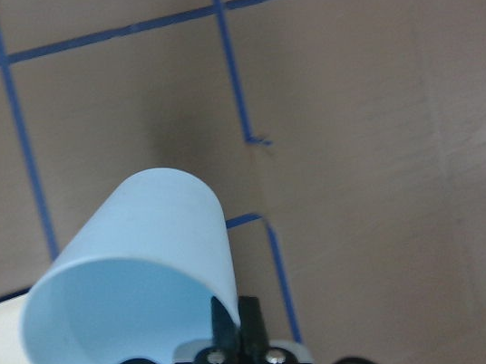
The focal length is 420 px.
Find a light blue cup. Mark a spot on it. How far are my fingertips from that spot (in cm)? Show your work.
Where the fingertips would meet: at (240, 321), depth ≈ 16.0 cm
Light blue cup: at (126, 293), depth ≈ 19.5 cm
Forward = object depth − fingertip depth = 19.5 − 16.0 = 3.5 cm
Right of the fingertips ≈ -5.0 cm
Down from the fingertips ≈ 0.0 cm
Straight-line distance = √(forward² + right² + down²) = √(3.5² + (-5.0)² + 0.0²) = 6.1 cm
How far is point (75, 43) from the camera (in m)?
0.47
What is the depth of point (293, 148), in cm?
51.1
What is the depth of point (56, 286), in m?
0.17
